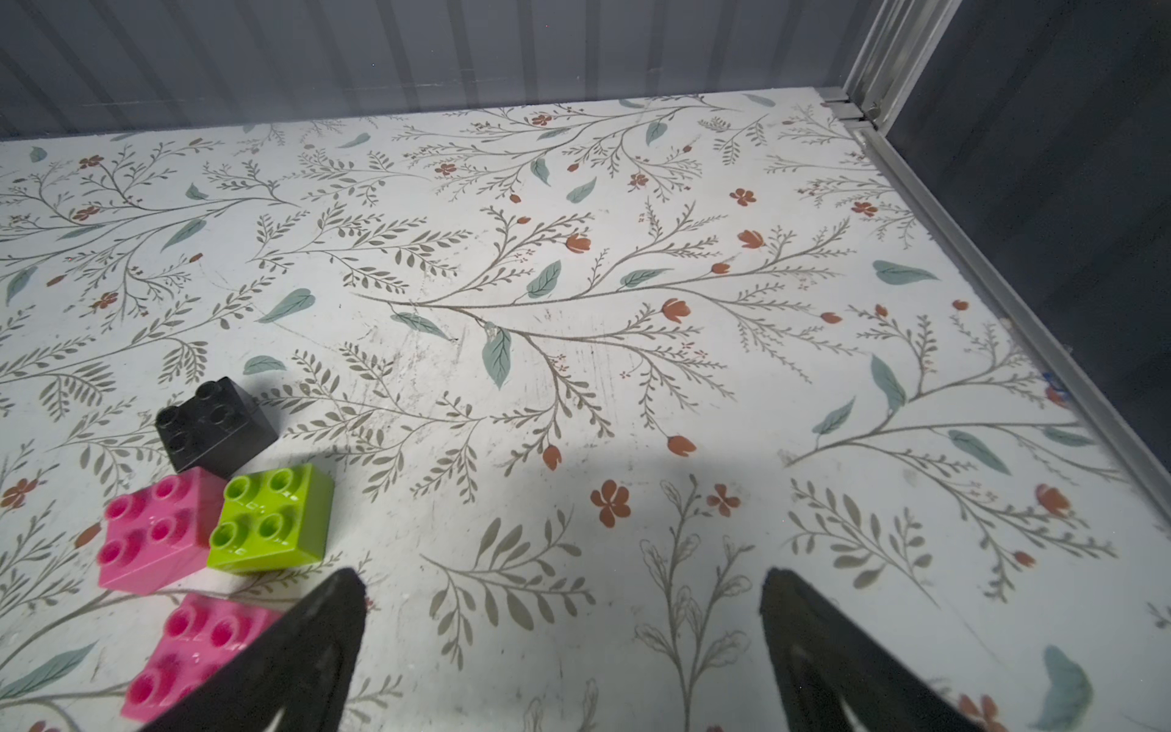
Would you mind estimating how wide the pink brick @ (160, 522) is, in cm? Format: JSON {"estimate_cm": 3.8}
